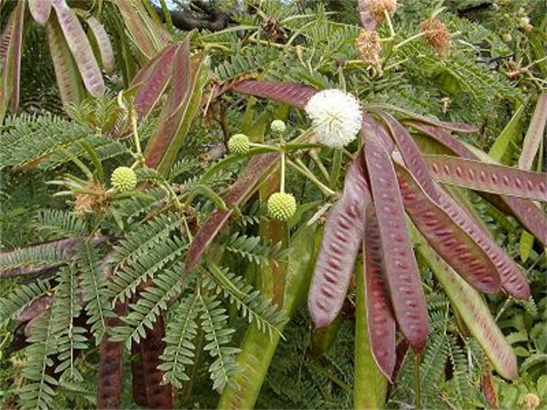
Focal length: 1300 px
What's nearer the camera in this picture, the spot at (x=437, y=306) or the white spherical flower?
Answer: The white spherical flower
Quick one: depth of the spot at (x=294, y=289)?
Answer: 67.6 centimeters
Estimate how far from the lens the spot at (x=239, y=297) is.
Answer: 65.7 centimeters
what depth is the spot at (x=74, y=337) at
Answer: 65.5 centimeters
The spot at (x=239, y=297) from the white spherical flower located at (x=334, y=117), distance?
Answer: 10.4 centimeters
Report the point-to-point distance between the spot at (x=437, y=306) and the spot at (x=74, y=337).
Answer: 24.3 centimeters
